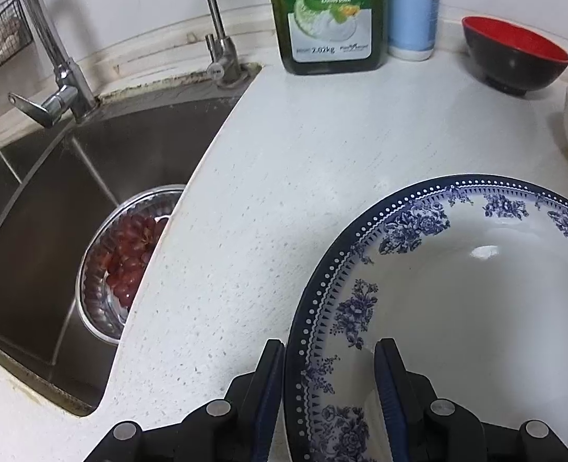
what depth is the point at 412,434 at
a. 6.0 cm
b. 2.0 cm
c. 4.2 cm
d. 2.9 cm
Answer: a. 6.0 cm
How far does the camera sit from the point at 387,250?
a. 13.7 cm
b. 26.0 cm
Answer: a. 13.7 cm
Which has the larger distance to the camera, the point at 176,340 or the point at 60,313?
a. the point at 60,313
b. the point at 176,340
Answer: a. the point at 60,313
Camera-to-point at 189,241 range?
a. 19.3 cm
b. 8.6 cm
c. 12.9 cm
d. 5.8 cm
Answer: a. 19.3 cm
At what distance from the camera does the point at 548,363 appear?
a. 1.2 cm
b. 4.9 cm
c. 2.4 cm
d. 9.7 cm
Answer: d. 9.7 cm
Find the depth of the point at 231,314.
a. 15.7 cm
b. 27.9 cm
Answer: a. 15.7 cm
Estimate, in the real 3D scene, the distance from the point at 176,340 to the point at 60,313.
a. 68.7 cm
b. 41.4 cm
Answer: b. 41.4 cm
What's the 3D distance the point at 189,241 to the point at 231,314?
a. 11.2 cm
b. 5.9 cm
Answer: b. 5.9 cm
